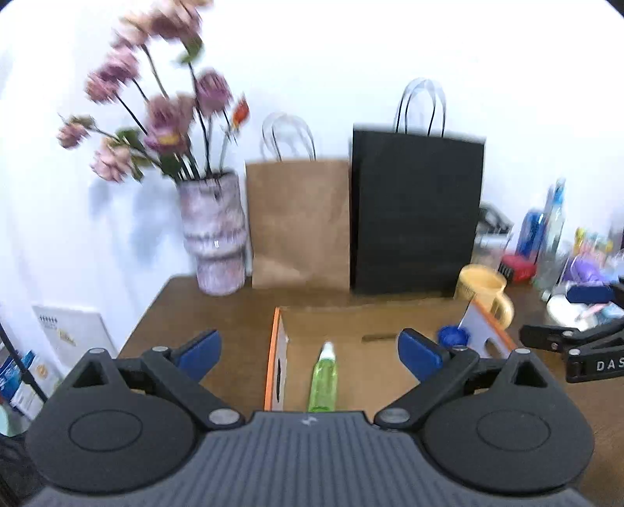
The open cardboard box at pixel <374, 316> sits 17.4 in from the camera.
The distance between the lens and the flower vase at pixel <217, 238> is 20.8 in.
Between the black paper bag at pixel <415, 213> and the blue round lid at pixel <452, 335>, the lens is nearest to the blue round lid.
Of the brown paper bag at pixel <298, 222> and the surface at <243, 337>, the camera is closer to the surface at <243, 337>.
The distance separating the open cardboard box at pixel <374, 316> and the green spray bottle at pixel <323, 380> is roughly 5.5 in.
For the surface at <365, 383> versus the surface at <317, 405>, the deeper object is the surface at <365, 383>.
